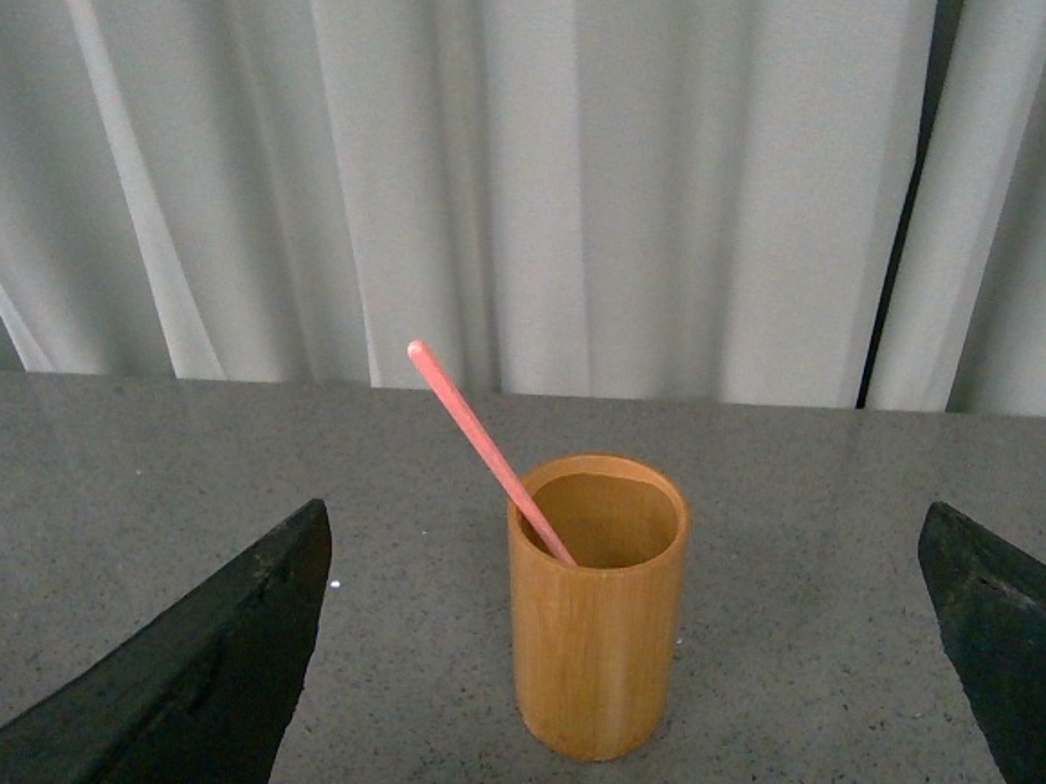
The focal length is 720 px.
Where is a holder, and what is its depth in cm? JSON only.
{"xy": [597, 604], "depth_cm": 29.8}
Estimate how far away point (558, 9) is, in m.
0.474
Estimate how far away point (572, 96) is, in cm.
50.1
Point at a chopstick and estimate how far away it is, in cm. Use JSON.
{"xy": [487, 451], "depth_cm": 30.8}
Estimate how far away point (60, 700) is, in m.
0.063
